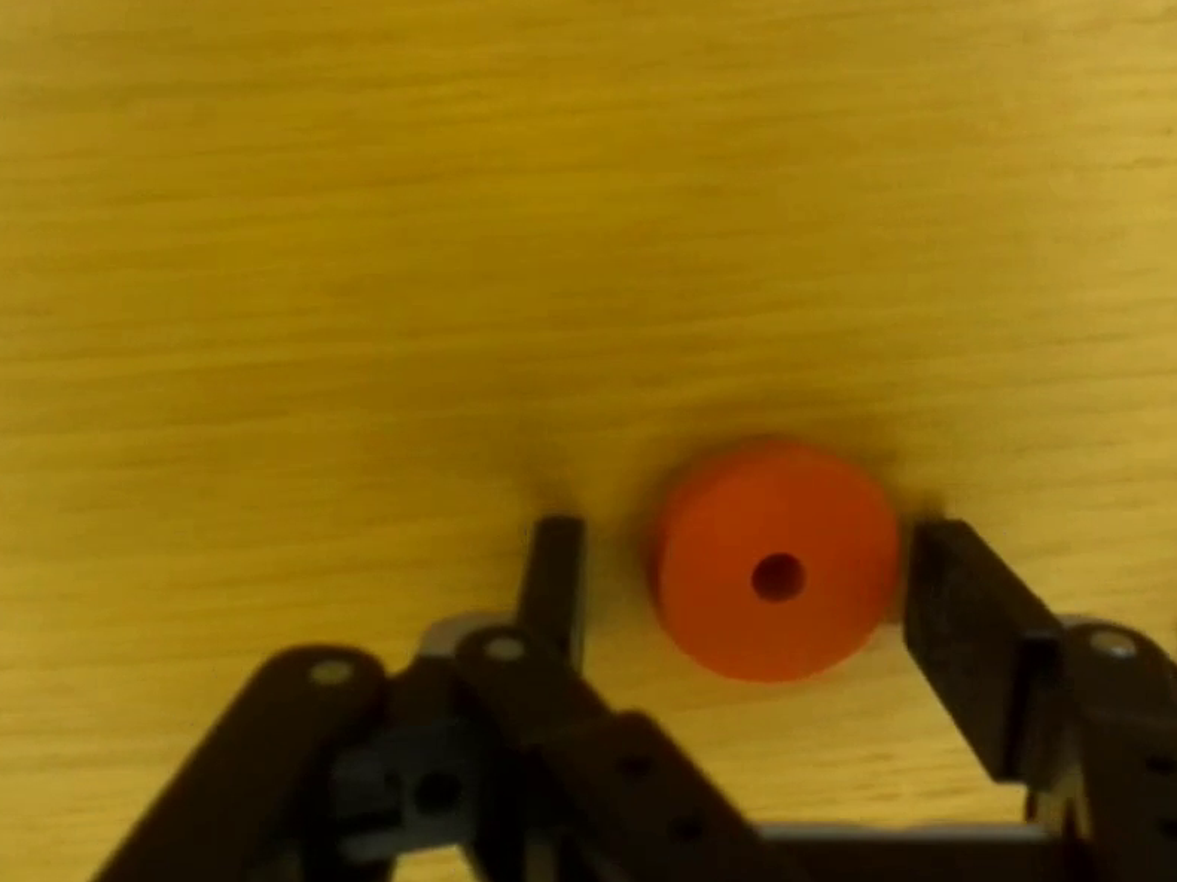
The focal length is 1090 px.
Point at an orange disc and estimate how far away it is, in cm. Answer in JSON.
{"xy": [778, 530], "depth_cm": 15.7}
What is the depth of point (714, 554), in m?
0.157
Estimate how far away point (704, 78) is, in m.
0.145
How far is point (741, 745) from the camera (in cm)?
17.8
